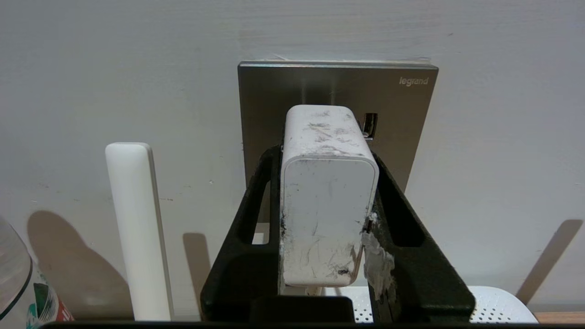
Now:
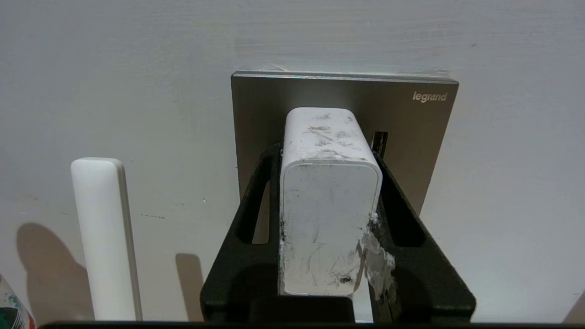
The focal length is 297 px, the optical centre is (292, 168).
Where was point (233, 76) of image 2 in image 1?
[239, 67]
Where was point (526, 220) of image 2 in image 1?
[496, 189]
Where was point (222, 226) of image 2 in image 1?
[227, 205]
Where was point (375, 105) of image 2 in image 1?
[367, 90]
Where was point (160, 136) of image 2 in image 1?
[168, 123]
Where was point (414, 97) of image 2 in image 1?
[400, 81]
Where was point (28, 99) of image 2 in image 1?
[39, 91]
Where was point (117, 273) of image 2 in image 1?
[149, 245]
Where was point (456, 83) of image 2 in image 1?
[436, 68]
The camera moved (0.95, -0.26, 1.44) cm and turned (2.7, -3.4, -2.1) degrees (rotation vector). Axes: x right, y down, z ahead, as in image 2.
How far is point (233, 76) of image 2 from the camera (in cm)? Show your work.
Same point in image 1: (239, 67)
Lens distortion: small
With the camera's turn undone = (239, 67) rotated by (-2.7, 3.4, 2.1) degrees = (261, 82)
Disparity in x = 261 − 233 = 28 px
Pixels from centre = 261 − 292 = -31 px
Depth = (focal length × move right − pixels from centre × move ahead) ÷ disparity = (297 × 0.95 − (-31) × 1.44) ÷ 28 = (282.15 − (-44.64)) ÷ 28 = 326.79 ÷ 28 = 11.7 cm
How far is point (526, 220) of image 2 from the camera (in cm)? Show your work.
Same point in image 1: (496, 189)
Lens distortion: small
With the camera's turn undone = (496, 189) rotated by (-2.7, 3.4, 2.1) degrees = (523, 213)
Disparity in y = 213 − 220 = -7 px, too small to triangulate
Depth by eye ≈ 15.8 cm
